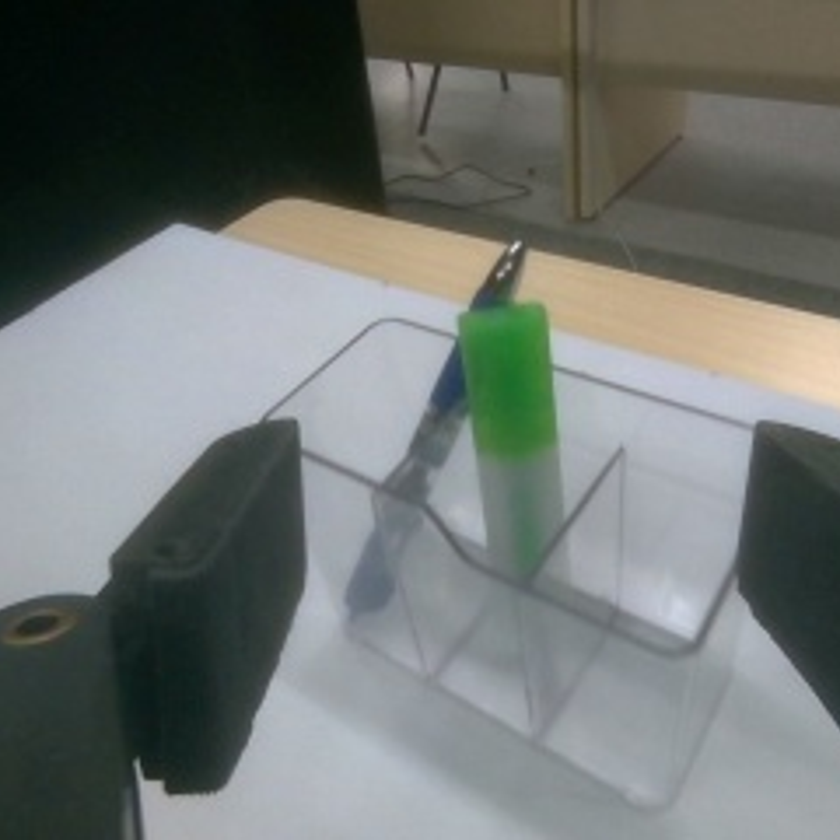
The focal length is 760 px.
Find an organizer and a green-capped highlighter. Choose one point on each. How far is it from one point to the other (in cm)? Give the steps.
Organizer: at (582, 649), depth ≈ 18.1 cm
Green-capped highlighter: at (502, 334), depth ≈ 19.9 cm
Difference across the image ≈ 7.9 cm
Depth difference = 19.9 - 18.1 = 1.8 cm
Total distance = √(difference across the image² + depth difference²) = √(7.9² + 1.8²) = 8.1 cm
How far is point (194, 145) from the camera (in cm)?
117.9
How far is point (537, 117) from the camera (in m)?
2.344
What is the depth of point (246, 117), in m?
1.246
